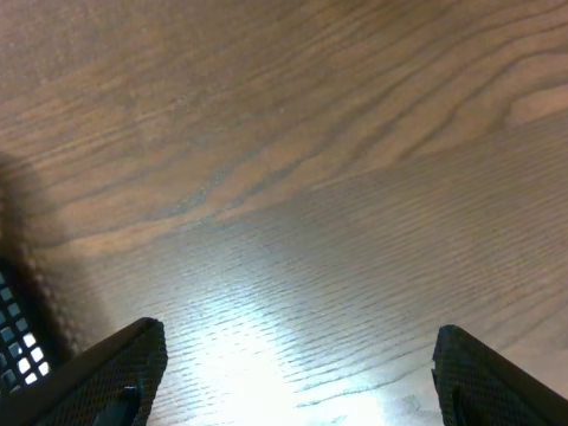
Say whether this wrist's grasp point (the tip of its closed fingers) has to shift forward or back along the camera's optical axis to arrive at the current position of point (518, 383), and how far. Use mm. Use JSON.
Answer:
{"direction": "back", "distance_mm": 30}

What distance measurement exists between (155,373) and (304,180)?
7.84 inches

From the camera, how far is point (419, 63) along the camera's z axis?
26.1cm

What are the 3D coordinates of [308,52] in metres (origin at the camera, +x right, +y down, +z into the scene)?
(0.017, -0.111, 0.264)

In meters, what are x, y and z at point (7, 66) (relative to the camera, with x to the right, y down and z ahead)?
(-0.196, -0.104, 0.277)

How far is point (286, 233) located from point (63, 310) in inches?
7.35

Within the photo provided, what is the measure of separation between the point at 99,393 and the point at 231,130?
22.6cm

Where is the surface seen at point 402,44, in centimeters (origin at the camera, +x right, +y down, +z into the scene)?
(8.2, -11.6, 26.0)

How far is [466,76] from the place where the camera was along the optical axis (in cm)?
26.1

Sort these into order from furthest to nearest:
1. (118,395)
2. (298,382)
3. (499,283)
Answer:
1. (298,382)
2. (499,283)
3. (118,395)

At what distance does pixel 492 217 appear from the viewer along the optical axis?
276 mm

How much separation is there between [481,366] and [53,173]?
30.6 centimetres

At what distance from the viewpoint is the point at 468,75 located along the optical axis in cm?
26.1

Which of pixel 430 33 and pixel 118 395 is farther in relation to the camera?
pixel 430 33

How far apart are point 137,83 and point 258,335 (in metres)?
0.207

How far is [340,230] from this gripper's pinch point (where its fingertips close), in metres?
0.194

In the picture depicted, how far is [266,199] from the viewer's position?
11.13 inches

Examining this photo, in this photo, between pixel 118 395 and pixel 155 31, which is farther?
pixel 155 31

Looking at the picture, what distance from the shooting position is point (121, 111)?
0.278 meters

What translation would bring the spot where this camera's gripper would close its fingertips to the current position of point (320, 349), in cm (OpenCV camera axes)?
(2.5, 7.2, 20.5)

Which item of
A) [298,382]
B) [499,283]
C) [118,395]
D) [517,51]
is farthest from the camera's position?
[298,382]

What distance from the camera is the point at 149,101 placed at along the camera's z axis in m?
0.276

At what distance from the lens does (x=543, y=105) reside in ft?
0.857

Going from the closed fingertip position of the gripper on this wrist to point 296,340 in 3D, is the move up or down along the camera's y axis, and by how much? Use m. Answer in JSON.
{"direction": "down", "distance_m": 0.065}

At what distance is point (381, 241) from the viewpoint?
0.929ft

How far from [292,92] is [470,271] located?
0.610 feet

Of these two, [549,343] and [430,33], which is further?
[549,343]
